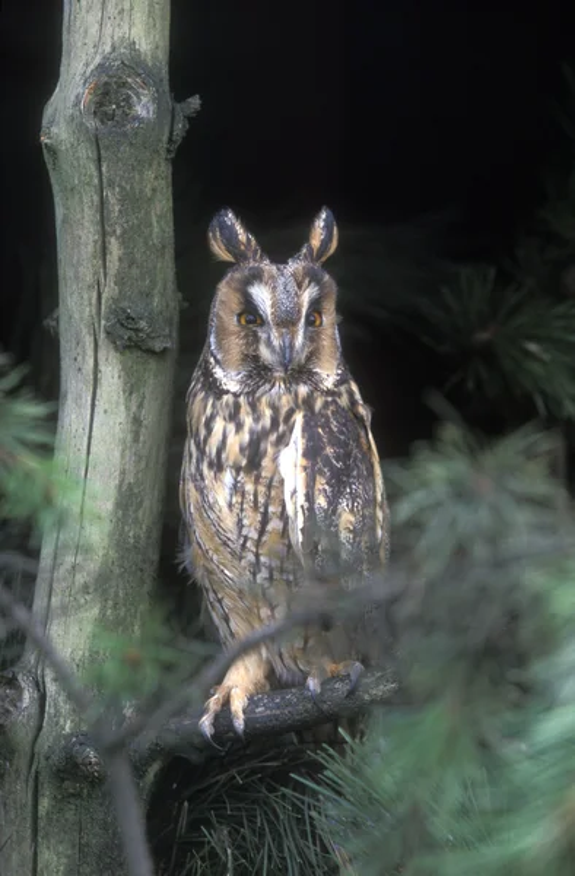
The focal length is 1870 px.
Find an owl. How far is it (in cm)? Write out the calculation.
Pixel: (276, 466)
Edge pixels: (228, 212), (241, 733)
Size in pixels = √((241 - 228)² + (733 - 212)²) = 521 px
Real size ≈ 32.0 cm
Distance from the camera = focal length × real size / size in pixels = 1870 × 32.0 / 521 = 114.9 cm
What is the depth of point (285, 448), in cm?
114.5
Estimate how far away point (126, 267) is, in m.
1.102
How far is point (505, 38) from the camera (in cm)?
133.5
